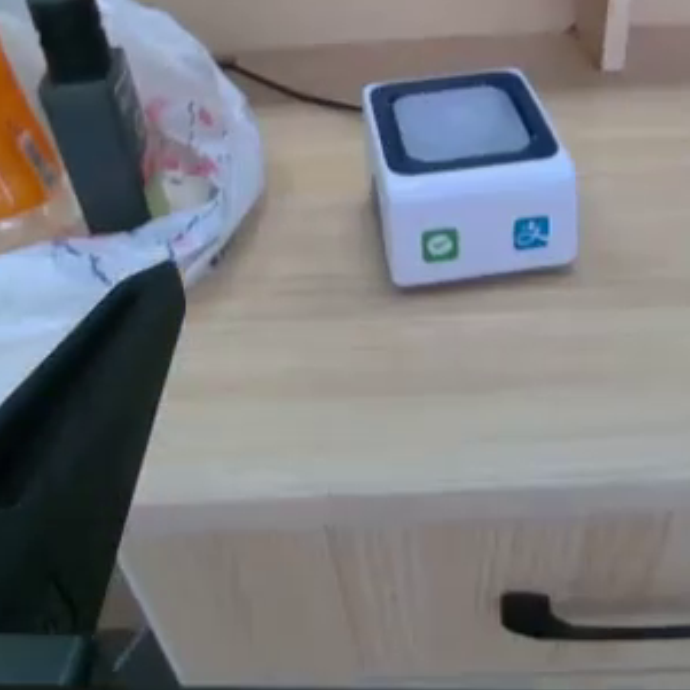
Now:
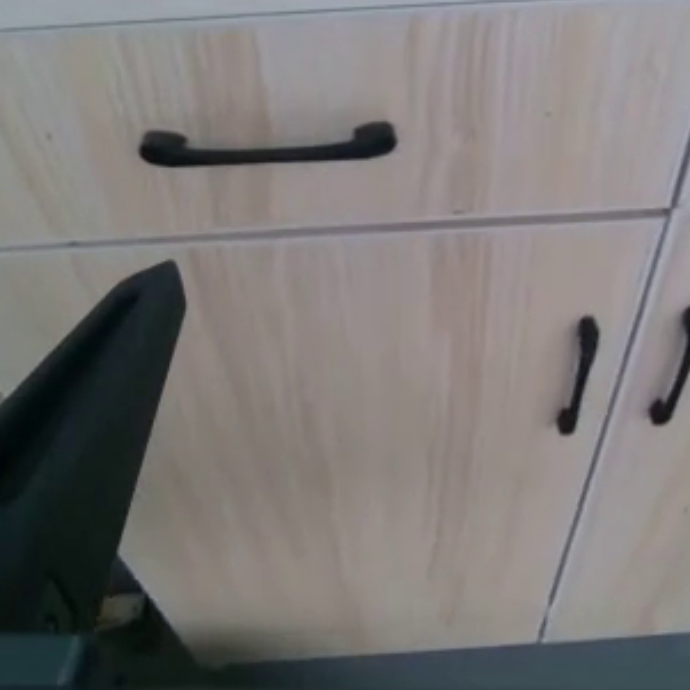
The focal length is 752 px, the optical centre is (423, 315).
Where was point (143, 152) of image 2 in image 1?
[499, 615]
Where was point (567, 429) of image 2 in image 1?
out of view
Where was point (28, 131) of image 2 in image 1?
[376, 595]
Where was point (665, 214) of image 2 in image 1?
out of view
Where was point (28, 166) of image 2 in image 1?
[359, 619]
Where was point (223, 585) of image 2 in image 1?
out of view
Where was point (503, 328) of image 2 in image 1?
out of view
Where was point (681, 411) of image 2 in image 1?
out of view
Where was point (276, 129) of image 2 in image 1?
[652, 591]
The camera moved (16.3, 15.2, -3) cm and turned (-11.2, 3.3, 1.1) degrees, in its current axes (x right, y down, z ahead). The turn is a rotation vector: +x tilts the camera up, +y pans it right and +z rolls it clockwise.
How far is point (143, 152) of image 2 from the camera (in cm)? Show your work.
In image 1: (499, 615)
Lens distortion: small
Corrected for the turn = (499, 615) rotated by (11.2, -3.3, -1.1) degrees = (456, 453)
Disparity in x = 456 − 143 = 313 px
Pixels from centre = 456 − 423 = 33 px
Depth = (focal length × move right − pixels from centre × move ahead) ÷ disparity = (752 × 16.3 − 33 × (-3)) ÷ 313 = (12257.6 − (-99)) ÷ 313 = 12356.6 ÷ 313 = 39.5 cm
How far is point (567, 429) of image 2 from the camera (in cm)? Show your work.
In image 1: out of view, so can't triangulate
Estimated depth ≈ 67.3 cm
